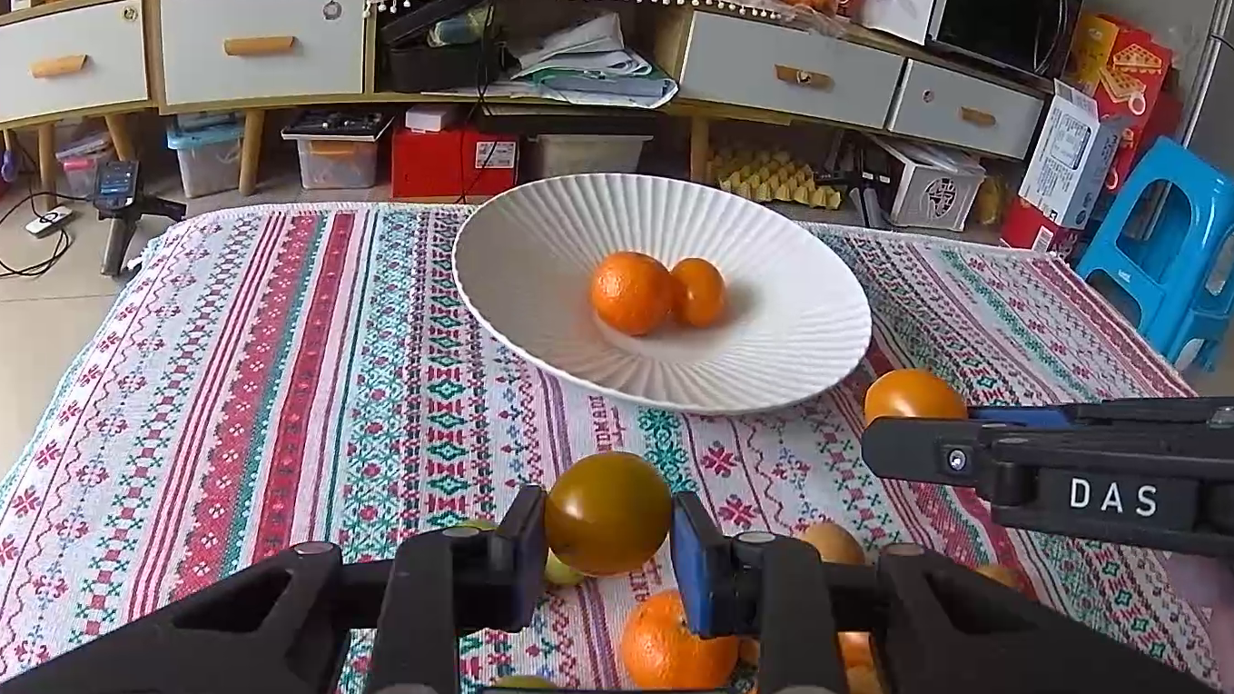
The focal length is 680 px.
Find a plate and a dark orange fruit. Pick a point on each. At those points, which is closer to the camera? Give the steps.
Plate: at (518, 264), depth ≈ 29.2 cm
Dark orange fruit: at (607, 510), depth ≈ 12.4 cm
Depths: 12.4 < 29.2
Answer: dark orange fruit
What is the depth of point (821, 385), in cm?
23.4
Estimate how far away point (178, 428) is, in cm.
21.5
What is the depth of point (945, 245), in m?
0.44
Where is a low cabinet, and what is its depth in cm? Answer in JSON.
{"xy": [263, 45], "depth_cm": 76.6}
